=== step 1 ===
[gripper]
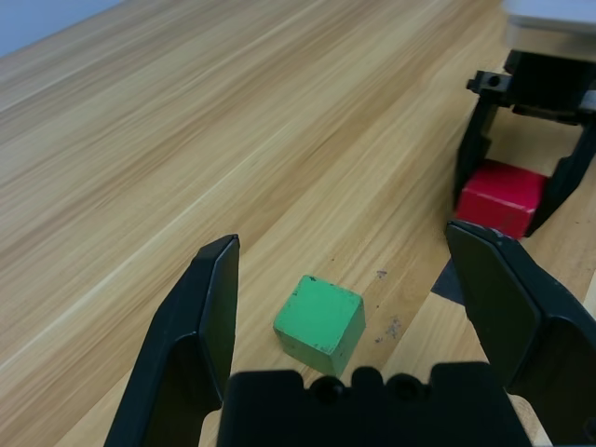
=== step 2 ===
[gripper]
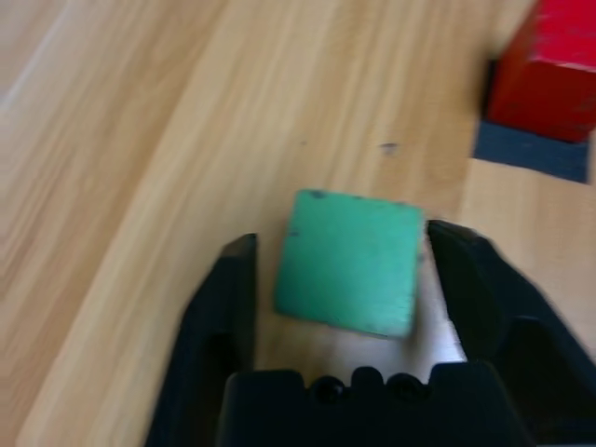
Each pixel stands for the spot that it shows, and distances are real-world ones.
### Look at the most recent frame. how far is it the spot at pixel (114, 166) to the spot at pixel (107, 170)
0.4 centimetres

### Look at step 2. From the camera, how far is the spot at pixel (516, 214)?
15.1 centimetres

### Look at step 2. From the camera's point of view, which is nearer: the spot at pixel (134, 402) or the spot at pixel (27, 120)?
The spot at pixel (134, 402)

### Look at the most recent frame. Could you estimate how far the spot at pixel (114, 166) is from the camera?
16.9 centimetres

